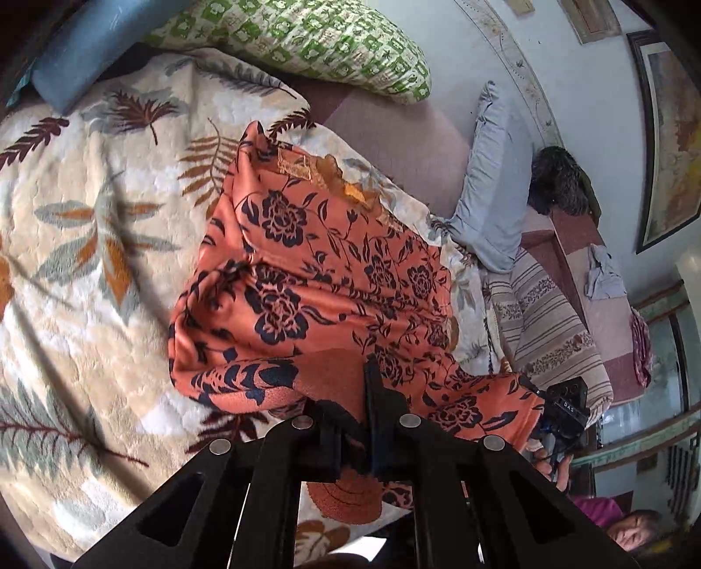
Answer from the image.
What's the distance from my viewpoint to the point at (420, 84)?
Approximately 445 millimeters.
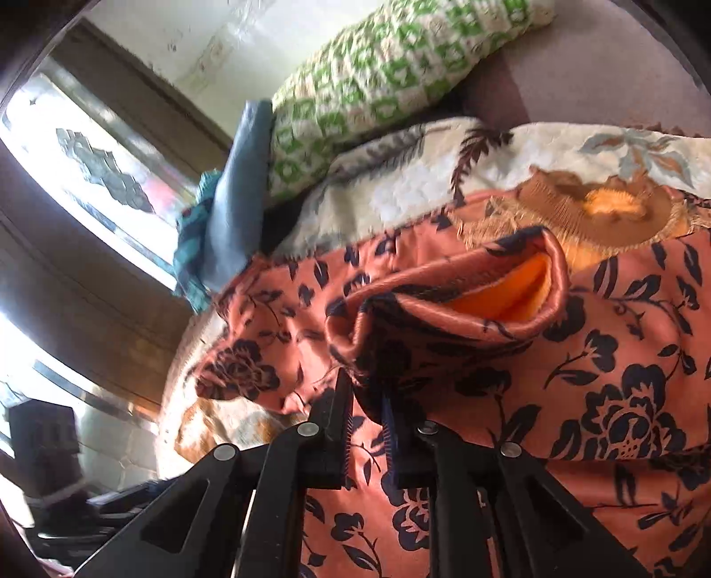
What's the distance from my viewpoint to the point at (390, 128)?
Approximately 337 millimeters.
